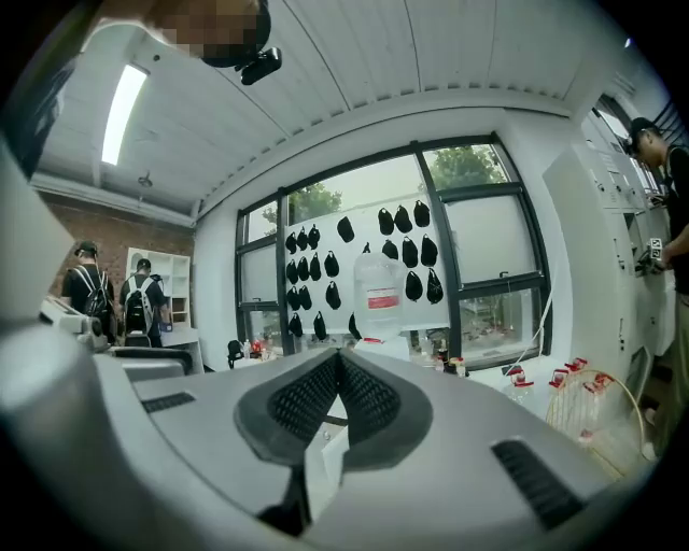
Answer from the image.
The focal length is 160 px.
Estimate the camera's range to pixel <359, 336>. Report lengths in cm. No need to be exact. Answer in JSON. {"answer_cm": 146}
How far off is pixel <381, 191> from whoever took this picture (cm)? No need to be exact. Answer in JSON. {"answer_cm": 152}
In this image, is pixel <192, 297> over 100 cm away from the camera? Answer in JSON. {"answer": true}
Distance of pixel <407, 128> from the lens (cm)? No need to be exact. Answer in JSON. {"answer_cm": 120}
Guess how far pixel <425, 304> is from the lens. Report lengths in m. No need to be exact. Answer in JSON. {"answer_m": 1.29}
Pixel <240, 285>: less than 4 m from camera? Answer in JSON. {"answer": true}
